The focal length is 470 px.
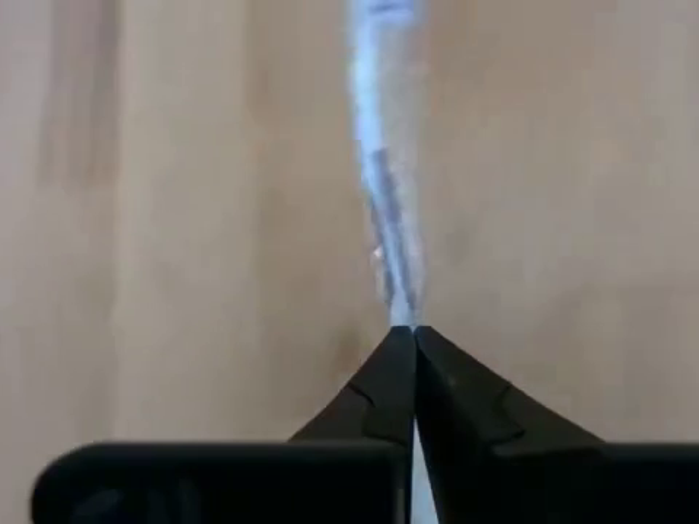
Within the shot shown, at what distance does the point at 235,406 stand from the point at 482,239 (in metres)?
0.084

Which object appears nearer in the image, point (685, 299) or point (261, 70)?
point (685, 299)

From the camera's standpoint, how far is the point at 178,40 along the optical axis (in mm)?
149

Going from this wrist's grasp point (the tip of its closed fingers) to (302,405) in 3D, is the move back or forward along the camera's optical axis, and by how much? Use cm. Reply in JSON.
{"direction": "forward", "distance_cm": 2.1}

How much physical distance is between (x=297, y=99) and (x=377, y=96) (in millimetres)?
24

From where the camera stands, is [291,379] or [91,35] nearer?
[291,379]

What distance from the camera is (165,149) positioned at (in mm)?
144

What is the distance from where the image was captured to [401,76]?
14.0 centimetres

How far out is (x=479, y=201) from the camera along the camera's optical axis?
133mm

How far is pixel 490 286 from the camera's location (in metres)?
0.129

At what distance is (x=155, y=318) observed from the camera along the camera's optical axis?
13.8cm

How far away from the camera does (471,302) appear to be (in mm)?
129

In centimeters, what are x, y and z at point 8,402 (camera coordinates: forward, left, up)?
(13.9, 10.0, -4.1)

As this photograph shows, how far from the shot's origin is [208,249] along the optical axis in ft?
0.455

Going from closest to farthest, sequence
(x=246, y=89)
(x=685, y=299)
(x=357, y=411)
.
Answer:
(x=357, y=411), (x=685, y=299), (x=246, y=89)

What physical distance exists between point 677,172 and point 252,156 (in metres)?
0.122

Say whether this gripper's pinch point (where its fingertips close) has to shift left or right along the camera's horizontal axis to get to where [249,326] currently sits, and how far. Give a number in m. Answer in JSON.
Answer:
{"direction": "left", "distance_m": 0.042}

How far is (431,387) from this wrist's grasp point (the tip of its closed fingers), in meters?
0.027

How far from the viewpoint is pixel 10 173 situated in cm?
14.8

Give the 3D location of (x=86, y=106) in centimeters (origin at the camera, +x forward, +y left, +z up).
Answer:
(14.9, 8.2, 4.9)

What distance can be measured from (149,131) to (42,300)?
6.0 cm

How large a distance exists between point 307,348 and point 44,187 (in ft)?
0.316

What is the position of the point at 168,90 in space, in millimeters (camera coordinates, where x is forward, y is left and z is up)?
(147, 56, 53)

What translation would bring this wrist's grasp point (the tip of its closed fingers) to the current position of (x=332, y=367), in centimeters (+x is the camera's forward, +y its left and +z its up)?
(2.2, 1.8, -1.0)

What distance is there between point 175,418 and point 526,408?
0.103m

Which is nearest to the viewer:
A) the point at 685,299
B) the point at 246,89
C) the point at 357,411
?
the point at 357,411

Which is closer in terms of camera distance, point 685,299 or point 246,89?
point 685,299
